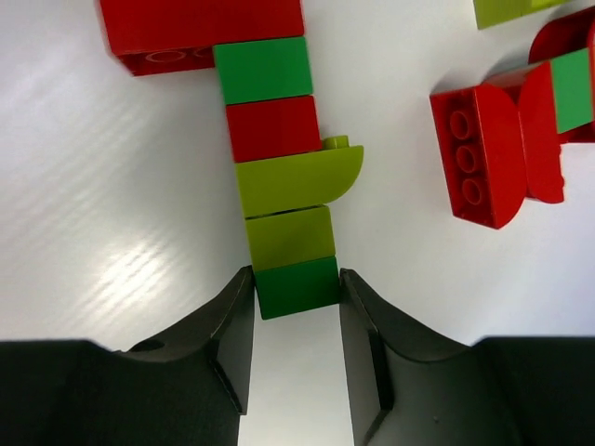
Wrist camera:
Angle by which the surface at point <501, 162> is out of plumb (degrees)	89
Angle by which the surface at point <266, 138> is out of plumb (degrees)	85
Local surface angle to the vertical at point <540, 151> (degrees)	90
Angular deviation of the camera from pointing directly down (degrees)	18
